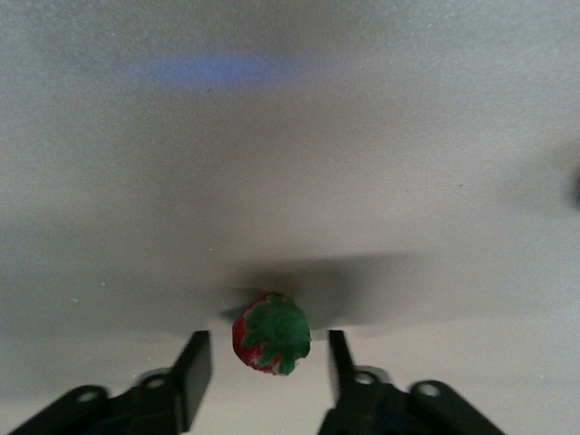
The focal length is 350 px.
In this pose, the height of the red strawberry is 2.8 centimetres.
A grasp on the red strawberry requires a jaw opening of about 3.1 centimetres.
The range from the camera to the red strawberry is 13.8 centimetres.
